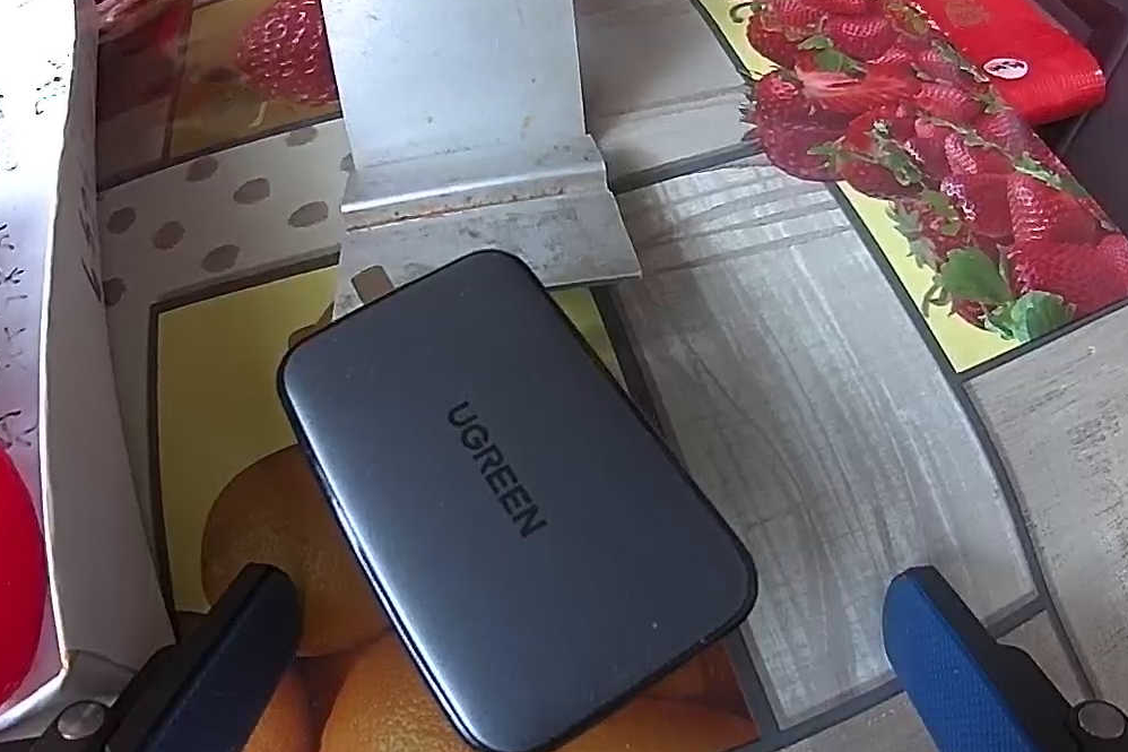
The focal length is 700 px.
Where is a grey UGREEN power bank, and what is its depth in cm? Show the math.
Location: (514, 498)
Edges: (371, 586), (636, 406)
Size in the image = √((636 − 371)² + (586 − 406)²) = 320 px
True size ≈ 4.0 cm
Distance = focal length × true size / size in the image = 700 × 4.0 / 320 = 8.8 cm
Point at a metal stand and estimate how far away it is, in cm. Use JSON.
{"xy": [452, 57], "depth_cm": 13.6}
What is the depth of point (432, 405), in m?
0.087
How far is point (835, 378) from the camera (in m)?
0.126
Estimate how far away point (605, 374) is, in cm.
9.1
